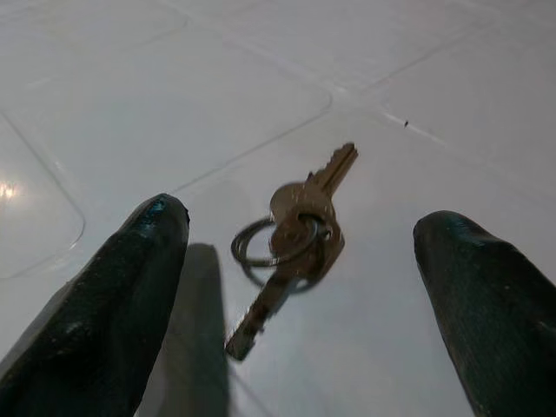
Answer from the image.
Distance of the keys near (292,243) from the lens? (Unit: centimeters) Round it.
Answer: 11 centimeters
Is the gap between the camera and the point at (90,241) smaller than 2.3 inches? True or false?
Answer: False
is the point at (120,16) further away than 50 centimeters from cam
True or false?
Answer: False
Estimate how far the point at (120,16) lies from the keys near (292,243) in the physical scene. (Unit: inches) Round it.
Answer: 8 inches
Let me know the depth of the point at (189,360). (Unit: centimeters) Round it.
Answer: 9 centimeters
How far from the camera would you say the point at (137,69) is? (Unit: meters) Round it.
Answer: 0.18 meters
